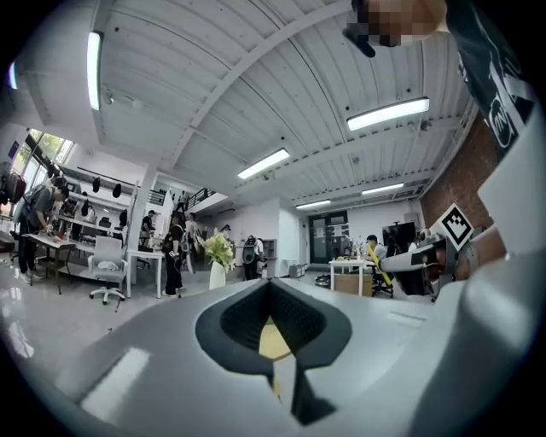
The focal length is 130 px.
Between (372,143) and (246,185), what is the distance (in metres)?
3.435

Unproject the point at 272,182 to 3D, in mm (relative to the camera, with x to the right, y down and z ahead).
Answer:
(82, -1059, 3923)

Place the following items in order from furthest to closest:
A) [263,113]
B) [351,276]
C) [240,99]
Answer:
[351,276] > [263,113] > [240,99]

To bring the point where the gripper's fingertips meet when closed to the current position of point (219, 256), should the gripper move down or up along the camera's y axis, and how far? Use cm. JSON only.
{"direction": "down", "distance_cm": 13.4}

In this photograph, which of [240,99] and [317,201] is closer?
[240,99]

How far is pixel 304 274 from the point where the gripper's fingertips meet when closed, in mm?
5435

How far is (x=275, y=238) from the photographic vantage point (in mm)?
4387

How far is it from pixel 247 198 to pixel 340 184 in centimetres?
348.2

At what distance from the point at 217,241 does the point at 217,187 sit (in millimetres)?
3721

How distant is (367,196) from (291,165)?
139.90 inches

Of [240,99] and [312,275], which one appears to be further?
[312,275]

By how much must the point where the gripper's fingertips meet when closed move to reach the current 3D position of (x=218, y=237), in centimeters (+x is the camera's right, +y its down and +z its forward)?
(-23.9, 4.4, 44.4)

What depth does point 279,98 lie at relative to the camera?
4.861ft

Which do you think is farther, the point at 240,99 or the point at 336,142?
the point at 336,142

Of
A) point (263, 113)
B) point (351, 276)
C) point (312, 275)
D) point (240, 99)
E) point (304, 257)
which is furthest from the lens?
point (304, 257)

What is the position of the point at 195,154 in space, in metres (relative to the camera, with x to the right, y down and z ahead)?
(-1.751, -1.450, 2.627)

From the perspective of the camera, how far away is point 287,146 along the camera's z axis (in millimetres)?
2445

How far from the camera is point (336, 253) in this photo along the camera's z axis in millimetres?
2609

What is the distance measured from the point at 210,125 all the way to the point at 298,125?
1554 mm

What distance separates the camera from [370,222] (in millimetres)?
4560

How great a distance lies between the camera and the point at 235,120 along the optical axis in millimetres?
1858

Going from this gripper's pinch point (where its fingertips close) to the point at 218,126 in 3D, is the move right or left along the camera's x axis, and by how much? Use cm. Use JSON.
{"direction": "left", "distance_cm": 92.3}

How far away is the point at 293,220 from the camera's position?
5.221 meters

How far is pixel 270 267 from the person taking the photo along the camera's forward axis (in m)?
4.147

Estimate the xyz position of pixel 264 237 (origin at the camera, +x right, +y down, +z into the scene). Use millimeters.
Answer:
(-185, 791, 4646)

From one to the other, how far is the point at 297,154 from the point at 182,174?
298.7cm

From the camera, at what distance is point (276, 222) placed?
14.921 ft
